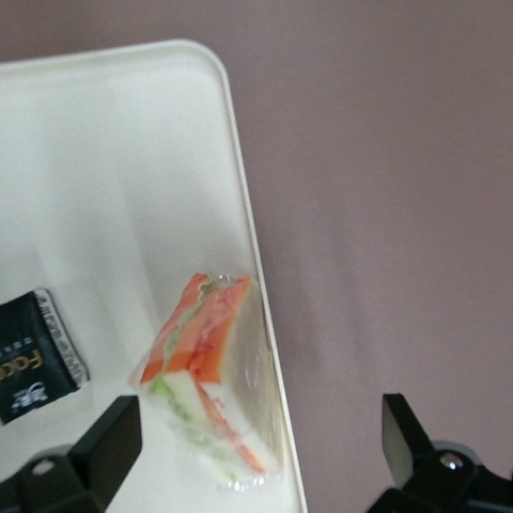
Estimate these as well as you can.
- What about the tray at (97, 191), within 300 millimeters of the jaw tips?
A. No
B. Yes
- B. Yes
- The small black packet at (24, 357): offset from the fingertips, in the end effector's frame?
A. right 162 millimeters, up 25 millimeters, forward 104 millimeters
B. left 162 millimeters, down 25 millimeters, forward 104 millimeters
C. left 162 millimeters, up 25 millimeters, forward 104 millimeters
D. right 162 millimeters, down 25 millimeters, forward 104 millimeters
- B. left 162 millimeters, down 25 millimeters, forward 104 millimeters
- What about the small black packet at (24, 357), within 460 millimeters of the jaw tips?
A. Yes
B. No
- A. Yes
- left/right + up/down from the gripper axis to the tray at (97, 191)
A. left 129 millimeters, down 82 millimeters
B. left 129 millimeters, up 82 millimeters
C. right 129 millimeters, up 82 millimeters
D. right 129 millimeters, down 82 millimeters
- B. left 129 millimeters, up 82 millimeters
